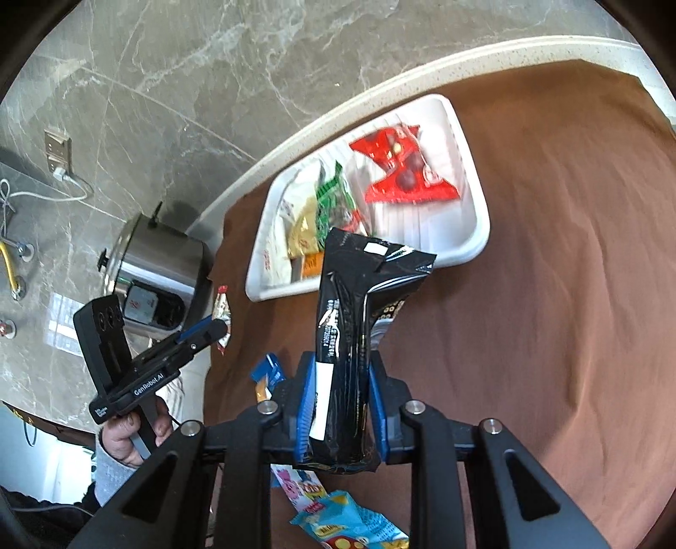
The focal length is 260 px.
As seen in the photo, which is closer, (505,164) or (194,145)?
(505,164)

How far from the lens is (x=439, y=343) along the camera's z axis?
171 millimetres

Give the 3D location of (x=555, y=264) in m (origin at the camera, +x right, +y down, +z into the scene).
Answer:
(0.147, -0.017, 0.129)

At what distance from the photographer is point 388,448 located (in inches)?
2.51

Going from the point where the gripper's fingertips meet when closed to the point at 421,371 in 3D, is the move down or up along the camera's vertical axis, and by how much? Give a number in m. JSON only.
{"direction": "down", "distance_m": 0.022}

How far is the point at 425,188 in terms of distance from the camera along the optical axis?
19.0 centimetres

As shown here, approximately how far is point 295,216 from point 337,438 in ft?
0.841

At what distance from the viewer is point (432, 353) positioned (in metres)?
0.172

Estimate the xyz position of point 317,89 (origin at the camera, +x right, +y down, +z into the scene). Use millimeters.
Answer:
(-25, -243, 241)

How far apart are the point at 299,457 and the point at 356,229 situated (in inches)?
7.15

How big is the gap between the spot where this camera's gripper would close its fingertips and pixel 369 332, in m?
0.031

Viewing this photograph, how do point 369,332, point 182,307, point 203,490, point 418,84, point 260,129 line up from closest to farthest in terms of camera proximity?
point 203,490 < point 369,332 < point 418,84 < point 260,129 < point 182,307

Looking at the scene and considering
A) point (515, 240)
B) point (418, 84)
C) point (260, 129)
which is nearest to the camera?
point (515, 240)

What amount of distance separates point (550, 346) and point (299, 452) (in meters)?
0.156

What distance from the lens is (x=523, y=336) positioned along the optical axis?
0.134m

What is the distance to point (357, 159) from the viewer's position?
29.3 centimetres

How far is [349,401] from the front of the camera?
0.321 feet

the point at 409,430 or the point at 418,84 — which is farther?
the point at 418,84

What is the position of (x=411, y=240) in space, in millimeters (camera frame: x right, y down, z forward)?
(62, -42, 211)

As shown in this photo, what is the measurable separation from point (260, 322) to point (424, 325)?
208mm

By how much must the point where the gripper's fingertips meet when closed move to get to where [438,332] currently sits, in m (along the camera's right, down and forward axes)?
(0.071, -0.006, 0.045)

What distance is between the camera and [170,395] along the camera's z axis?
17.90 inches

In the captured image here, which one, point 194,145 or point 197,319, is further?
point 197,319

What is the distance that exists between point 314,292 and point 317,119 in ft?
0.753

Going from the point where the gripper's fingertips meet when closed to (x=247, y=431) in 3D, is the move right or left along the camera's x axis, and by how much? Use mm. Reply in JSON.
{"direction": "left", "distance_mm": 28}

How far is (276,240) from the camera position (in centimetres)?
28.5

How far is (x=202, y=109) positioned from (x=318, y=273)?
290 mm
